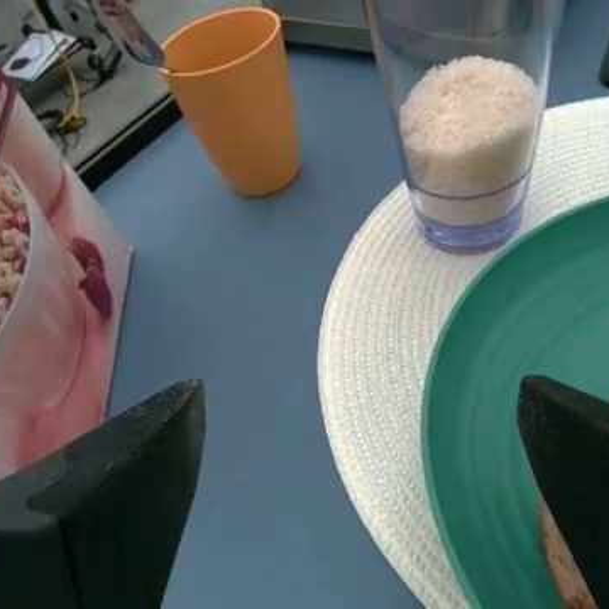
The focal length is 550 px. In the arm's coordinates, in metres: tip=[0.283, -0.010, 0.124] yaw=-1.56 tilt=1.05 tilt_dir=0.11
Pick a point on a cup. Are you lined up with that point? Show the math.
Cup: at (244, 92)
Spot straight below the gripper: (397, 579)
Offset right in the image ≈ -0.059 m
Offset up in the image ≈ 0.255 m
Image right, in the arm's axes = (cos(yaw), sin(yaw)) = (cos(-1.56), sin(-1.56)) = (0.011, -1.000)
Image up, in the arm's axes = (-sin(yaw), cos(yaw)) = (1.000, 0.011)
Move = offset right * image right + offset up * image up = -0.059 * (0.011, -1.000) + 0.255 * (1.000, 0.011) = (0.254, 0.062) m
New position = tip + move = (0.283, -0.010) + (0.254, 0.062) = (0.537, 0.052) m
Length of the move = sqrt(0.254^2 + 0.062^2) = 0.261 m
Lined up (within 0.02 m)? 0.261 >= 0.02, so no
